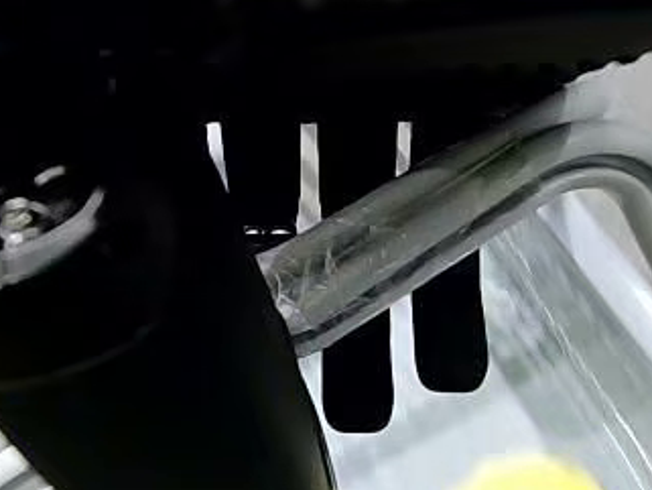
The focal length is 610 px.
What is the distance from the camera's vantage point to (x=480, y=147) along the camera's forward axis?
0.291 ft

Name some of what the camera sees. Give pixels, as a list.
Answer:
- clear handle [514, 200]

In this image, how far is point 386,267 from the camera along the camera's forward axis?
92mm

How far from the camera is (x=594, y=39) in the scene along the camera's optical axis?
6.4 cm

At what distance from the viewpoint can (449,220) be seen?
0.090 metres

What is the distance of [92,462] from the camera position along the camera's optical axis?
65mm

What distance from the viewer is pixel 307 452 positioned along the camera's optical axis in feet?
0.265

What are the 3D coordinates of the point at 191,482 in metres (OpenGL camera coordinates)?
(-0.016, -0.029, -0.071)

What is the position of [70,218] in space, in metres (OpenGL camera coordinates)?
(-0.024, 0.002, -0.056)

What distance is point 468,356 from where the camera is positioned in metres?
0.122

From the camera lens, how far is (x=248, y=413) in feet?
0.231
